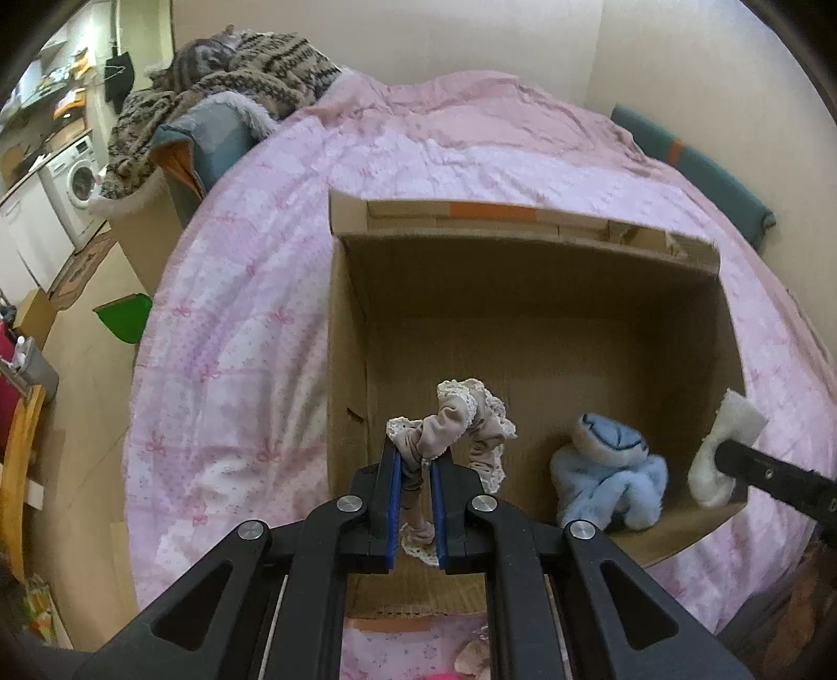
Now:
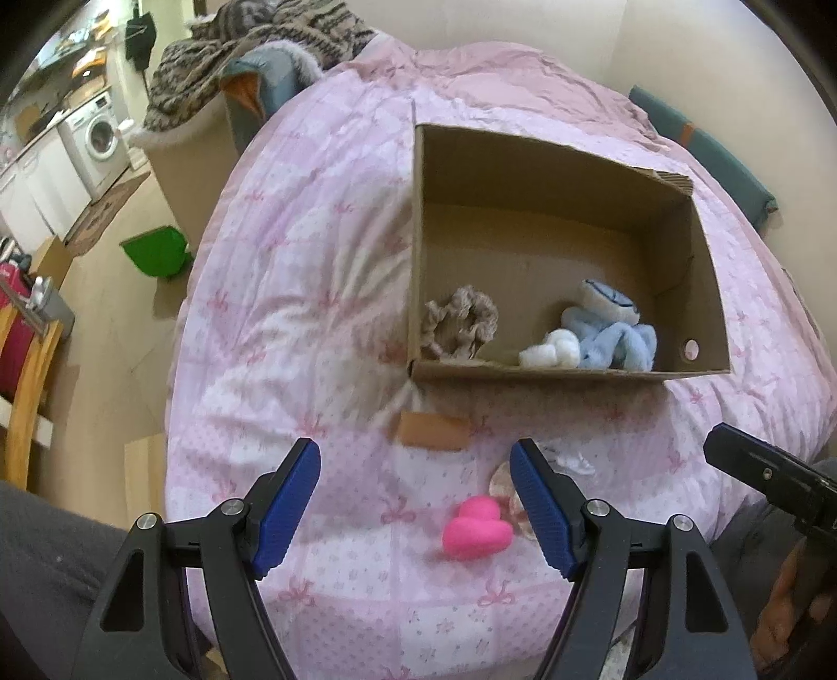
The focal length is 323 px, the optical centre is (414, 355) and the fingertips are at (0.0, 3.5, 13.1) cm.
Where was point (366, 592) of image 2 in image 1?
out of view
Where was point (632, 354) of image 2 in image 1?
[636, 509]
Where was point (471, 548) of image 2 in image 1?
out of view
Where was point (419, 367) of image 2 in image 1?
[364, 598]
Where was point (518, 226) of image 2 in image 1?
[494, 340]
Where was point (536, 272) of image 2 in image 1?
[519, 401]
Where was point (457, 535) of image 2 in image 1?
out of view
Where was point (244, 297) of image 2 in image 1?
[182, 439]
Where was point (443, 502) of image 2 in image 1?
[405, 675]
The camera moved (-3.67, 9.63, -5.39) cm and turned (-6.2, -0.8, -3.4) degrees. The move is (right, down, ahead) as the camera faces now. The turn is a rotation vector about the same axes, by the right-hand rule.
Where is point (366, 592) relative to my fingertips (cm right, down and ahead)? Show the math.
Same point in image 1: out of view, so can't triangulate
Depth ≈ 16.5 cm
Right of the camera ≈ -3.1 cm
Down from the camera ≈ 15.3 cm
Offset = (right, down, depth) - fingertips = (-3.1, 15.3, 16.5) - (0.0, 3.5, 13.1) = (-3.1, 11.8, 3.4) cm
Between the fingers? no
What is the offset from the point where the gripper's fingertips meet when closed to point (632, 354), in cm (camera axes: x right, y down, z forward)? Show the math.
Same point in image 1: (636, 509)
Lens distortion: too large to triangulate
Depth ≈ 22.1 cm
Right of the camera ≈ 17.8 cm
Down from the camera ≈ -0.1 cm
Offset = (right, down, depth) - fingertips = (17.8, -0.1, 22.1) - (0.0, 3.5, 13.1) = (17.8, -3.6, 9.0) cm
Between the fingers? no
